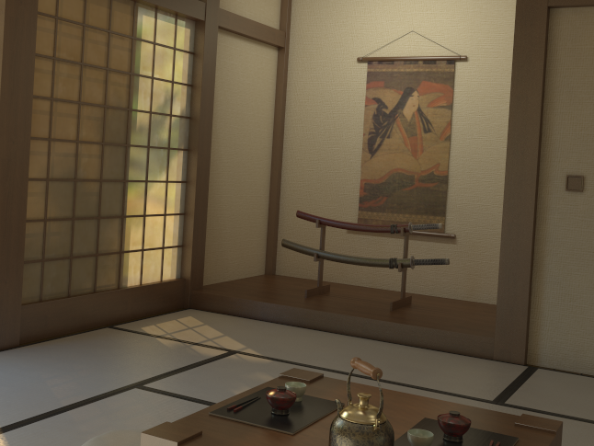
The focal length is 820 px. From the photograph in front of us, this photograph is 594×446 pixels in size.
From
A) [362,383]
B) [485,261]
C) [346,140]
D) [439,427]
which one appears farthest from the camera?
[346,140]

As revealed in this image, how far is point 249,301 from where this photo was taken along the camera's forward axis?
241 inches

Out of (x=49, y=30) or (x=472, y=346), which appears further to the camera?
(x=472, y=346)

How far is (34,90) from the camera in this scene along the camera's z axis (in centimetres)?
475

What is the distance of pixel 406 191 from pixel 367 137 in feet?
1.93

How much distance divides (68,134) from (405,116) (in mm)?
3076

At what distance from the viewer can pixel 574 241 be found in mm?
5159

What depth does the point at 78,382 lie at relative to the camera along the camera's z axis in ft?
13.4

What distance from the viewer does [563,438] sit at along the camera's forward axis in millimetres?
3824

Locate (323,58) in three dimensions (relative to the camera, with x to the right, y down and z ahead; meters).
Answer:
(0.24, -1.48, 7.32)

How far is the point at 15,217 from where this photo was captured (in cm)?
459

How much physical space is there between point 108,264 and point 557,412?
9.72ft

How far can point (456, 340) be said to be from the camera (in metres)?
5.44

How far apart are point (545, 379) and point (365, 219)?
8.52ft

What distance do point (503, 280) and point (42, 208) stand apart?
291cm

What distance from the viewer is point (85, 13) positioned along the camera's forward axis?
5077mm

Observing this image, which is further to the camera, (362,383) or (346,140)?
(346,140)

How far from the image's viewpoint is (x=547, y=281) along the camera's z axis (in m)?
5.24

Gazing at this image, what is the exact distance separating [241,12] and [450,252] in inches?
104

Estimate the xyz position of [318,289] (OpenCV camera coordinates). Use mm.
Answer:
(168, 524, 6575)

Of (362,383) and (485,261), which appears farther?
(485,261)

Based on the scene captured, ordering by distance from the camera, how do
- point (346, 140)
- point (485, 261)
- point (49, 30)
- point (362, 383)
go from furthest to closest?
point (346, 140) > point (485, 261) > point (49, 30) > point (362, 383)

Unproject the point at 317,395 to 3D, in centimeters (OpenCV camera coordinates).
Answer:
(7, 61, 294)
